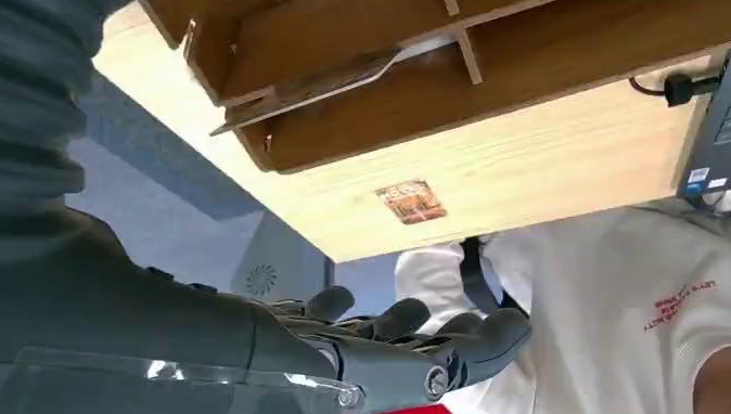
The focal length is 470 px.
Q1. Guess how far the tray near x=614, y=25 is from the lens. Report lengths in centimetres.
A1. about 16.5 centimetres

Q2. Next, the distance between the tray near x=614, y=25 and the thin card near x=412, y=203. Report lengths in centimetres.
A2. about 35.9 centimetres

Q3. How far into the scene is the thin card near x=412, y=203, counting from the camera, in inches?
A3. about 20.3 inches

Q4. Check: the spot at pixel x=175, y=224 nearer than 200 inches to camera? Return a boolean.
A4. true

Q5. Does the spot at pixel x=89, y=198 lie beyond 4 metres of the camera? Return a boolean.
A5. false

